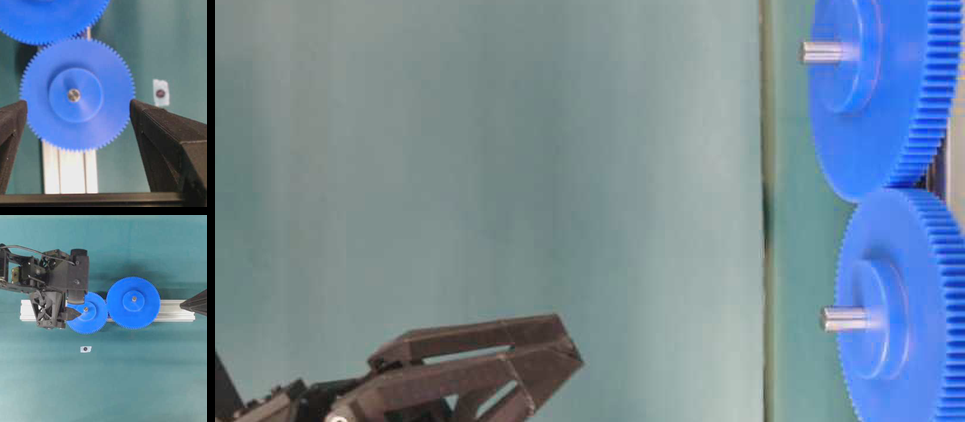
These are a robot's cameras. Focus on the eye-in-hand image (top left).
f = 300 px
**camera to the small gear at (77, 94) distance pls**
11.4 inches.

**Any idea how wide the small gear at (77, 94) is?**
4.8 inches.

